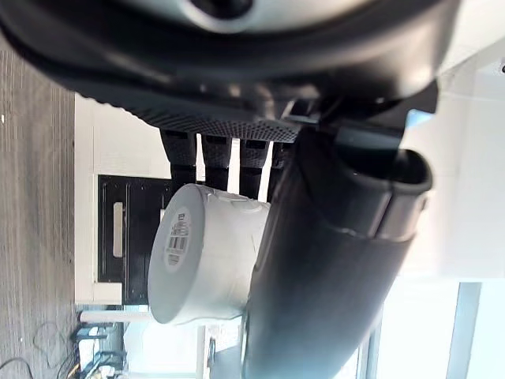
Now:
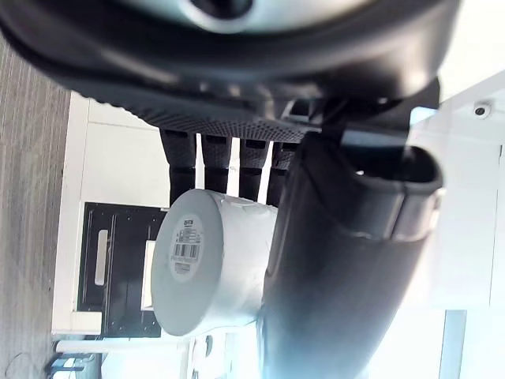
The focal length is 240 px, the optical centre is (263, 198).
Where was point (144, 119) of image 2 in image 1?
on the gripper
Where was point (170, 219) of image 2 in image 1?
moved
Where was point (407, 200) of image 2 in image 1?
on the gripper
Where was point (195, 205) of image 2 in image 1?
moved
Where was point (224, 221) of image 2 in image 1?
moved
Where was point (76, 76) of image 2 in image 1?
on the gripper
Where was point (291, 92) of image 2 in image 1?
on the gripper
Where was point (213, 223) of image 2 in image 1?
moved
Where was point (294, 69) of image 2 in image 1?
on the gripper
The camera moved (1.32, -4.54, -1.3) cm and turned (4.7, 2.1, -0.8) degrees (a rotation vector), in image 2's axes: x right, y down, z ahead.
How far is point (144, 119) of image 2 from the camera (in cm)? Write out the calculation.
Match in image 1: it moves with the camera, so can't triangulate
Estimated depth ≈ 8.1 cm
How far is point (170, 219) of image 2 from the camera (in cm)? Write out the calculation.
Match in image 1: it moved, so can't triangulate
Estimated depth ≈ 12.1 cm
